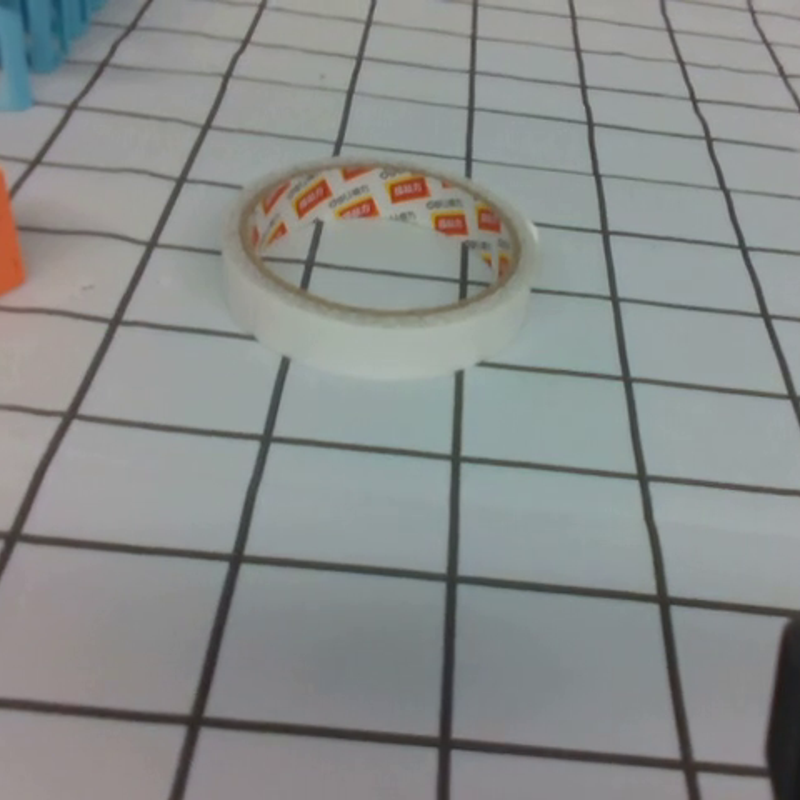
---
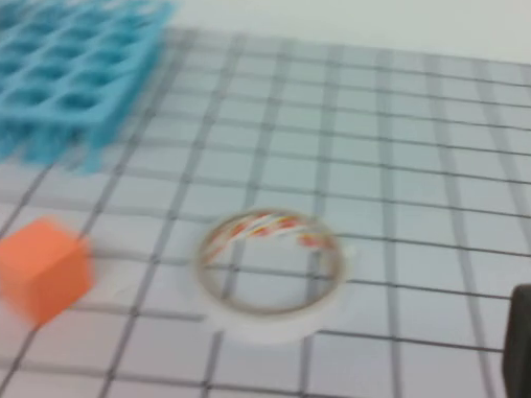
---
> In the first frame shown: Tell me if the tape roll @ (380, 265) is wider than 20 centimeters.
No.
